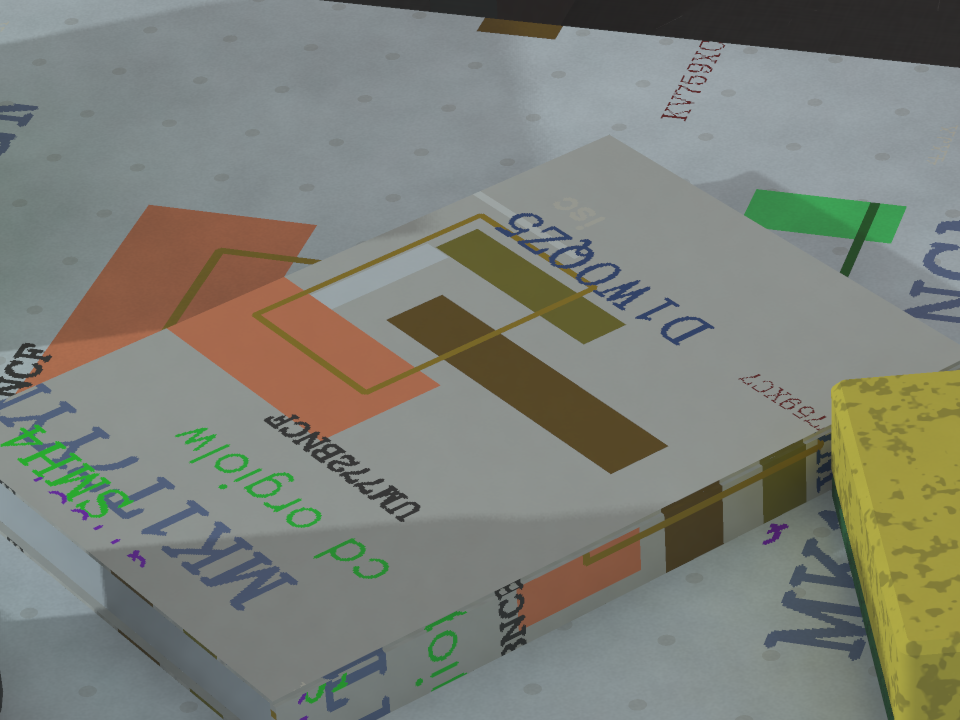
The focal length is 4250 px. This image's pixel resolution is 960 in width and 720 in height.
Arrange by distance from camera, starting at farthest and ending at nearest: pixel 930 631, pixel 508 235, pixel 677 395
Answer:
pixel 508 235
pixel 677 395
pixel 930 631

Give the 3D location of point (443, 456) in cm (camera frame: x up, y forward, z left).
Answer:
(-2.1, 92.0, 0.8)

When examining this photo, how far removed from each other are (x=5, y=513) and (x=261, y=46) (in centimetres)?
21.9

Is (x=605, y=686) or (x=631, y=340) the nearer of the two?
(x=605, y=686)

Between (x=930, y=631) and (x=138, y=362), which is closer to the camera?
(x=930, y=631)

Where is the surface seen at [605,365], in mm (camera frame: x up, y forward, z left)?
(-1, 946, -28)

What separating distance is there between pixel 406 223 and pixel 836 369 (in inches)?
4.69

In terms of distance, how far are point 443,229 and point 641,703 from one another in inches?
6.62

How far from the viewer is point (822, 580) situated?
35.54 inches

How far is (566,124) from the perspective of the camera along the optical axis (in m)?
1.069

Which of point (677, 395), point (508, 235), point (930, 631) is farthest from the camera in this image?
point (508, 235)

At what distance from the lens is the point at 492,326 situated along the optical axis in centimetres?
96.2

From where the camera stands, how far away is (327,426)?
3.057 ft

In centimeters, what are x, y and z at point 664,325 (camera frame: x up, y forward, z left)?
(0.8, 95.9, -4.2)

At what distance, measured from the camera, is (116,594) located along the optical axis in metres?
0.899

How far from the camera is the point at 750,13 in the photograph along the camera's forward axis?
94.73 inches

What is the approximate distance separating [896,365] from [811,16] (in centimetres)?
147.5

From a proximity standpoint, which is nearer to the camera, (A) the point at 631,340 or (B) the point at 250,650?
(B) the point at 250,650

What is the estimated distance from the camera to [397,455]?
0.921 m

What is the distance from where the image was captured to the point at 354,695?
0.863m

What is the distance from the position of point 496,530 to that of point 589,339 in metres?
0.075

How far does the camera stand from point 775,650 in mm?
883

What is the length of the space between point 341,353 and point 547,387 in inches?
1.94
